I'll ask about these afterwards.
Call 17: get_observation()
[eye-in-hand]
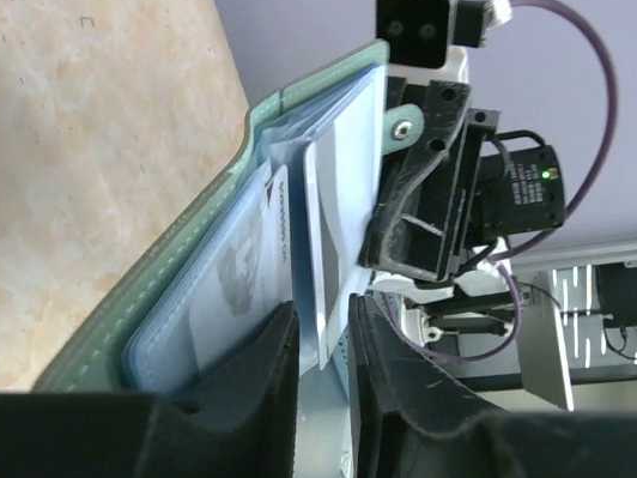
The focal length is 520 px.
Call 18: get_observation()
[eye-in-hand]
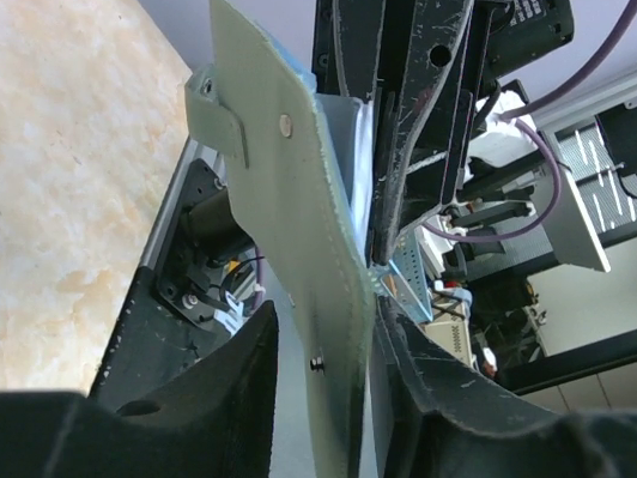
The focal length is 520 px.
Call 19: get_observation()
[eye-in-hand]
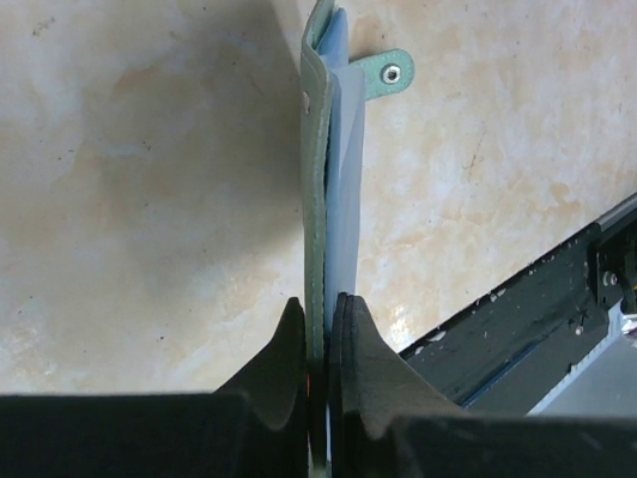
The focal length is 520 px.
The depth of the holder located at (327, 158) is 11.2 cm.
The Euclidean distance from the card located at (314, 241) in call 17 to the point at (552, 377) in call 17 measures 103.4 cm.
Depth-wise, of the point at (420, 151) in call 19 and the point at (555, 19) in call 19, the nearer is the point at (420, 151) in call 19.
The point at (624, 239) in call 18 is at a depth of 425.4 cm.
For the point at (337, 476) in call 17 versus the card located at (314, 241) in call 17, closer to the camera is the card located at (314, 241) in call 17.
